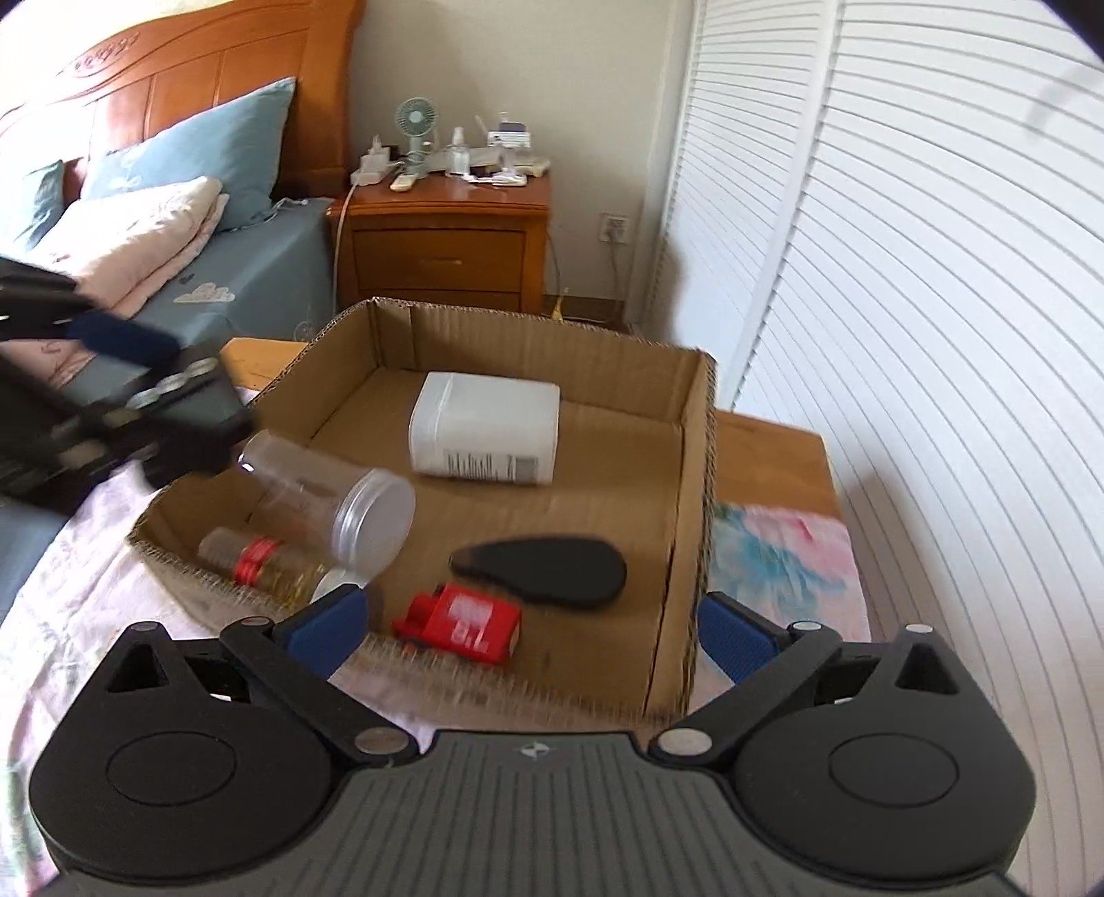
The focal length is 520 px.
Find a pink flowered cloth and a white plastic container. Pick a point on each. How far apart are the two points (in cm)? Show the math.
Pink flowered cloth: pixel (780, 559), depth: about 28.9 cm
White plastic container: pixel (484, 432), depth: about 28.4 cm
Difference in the image plane: about 19.5 cm
Depth difference = 28.9 - 28.4 = 0.5 cm
Straight-line distance = sqrt(difference in the image plane^2 + depth difference^2) = sqrt(19.5^2 + 0.5^2) = 19.5 cm
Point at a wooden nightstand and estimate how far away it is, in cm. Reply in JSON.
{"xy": [442, 242], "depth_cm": 99.9}
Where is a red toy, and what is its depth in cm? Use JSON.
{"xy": [459, 622], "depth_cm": 21.2}
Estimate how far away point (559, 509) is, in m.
0.296
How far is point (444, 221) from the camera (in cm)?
96.2
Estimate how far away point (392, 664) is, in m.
0.165
